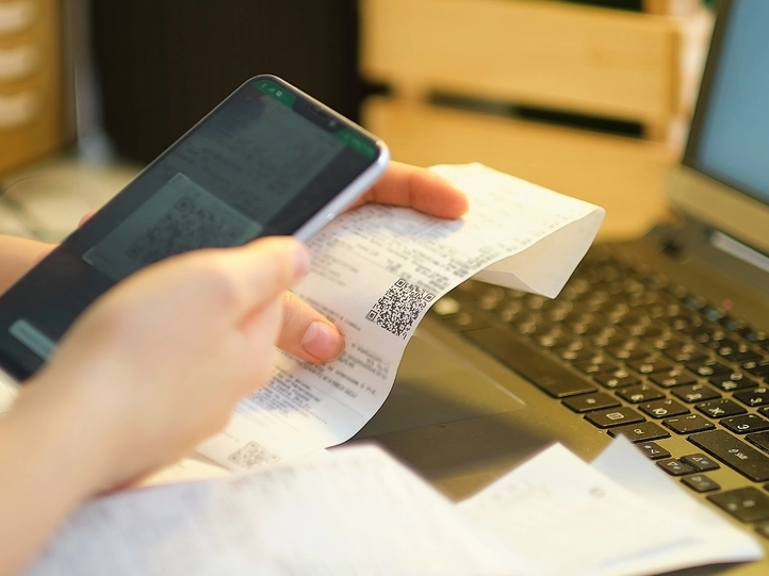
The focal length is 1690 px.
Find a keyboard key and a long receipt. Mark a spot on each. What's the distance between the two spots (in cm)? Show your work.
Keyboard key: pixel (529, 363), depth ≈ 65.9 cm
Long receipt: pixel (397, 297), depth ≈ 60.4 cm
Offset in the image plane ≈ 5.9 cm
Depth offset = 65.9 − 60.4 = 5.5 cm
Total distance = √(offset in the image plane² + depth offset²) = √(5.9² + 5.5²) = 8.1 cm
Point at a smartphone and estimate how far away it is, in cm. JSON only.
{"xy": [190, 212], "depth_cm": 57.3}
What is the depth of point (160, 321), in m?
0.498
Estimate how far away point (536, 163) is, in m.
0.975
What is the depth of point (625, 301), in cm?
72.2
